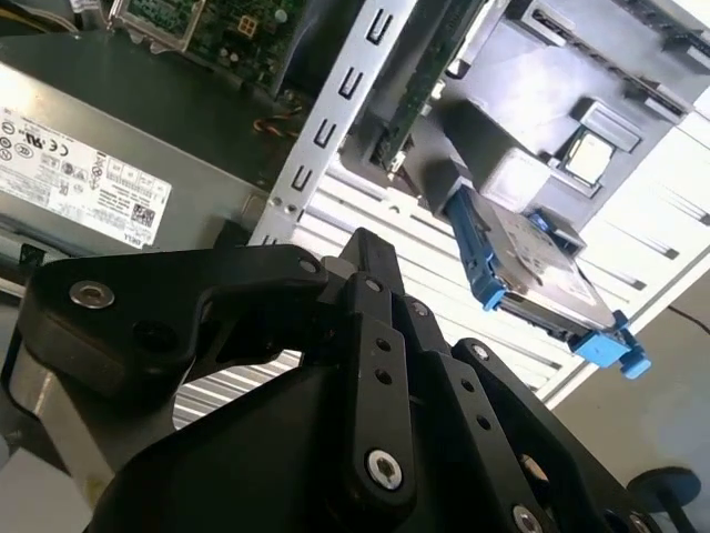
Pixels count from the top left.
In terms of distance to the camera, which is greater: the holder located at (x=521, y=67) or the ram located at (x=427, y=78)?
holder

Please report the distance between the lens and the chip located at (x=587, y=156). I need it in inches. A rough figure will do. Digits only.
13

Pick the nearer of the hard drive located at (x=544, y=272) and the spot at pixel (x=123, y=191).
spot at pixel (x=123, y=191)

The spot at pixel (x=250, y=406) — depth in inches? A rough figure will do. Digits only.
3

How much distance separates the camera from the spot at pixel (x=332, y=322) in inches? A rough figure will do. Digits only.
4

